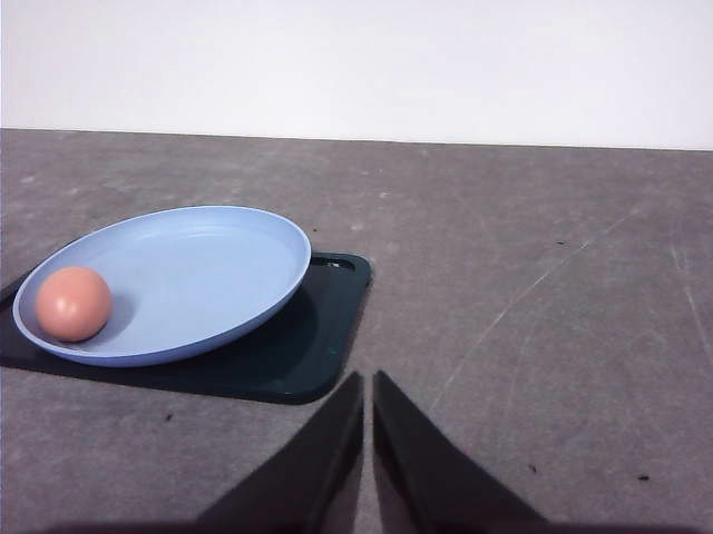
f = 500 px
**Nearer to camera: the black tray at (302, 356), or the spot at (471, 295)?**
black tray at (302, 356)

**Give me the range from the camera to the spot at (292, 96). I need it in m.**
0.711

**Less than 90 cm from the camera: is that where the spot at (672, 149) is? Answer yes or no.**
Yes.

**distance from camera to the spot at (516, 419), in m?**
0.278

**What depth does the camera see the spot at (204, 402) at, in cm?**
29.3

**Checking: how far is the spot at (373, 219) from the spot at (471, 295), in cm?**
15.3

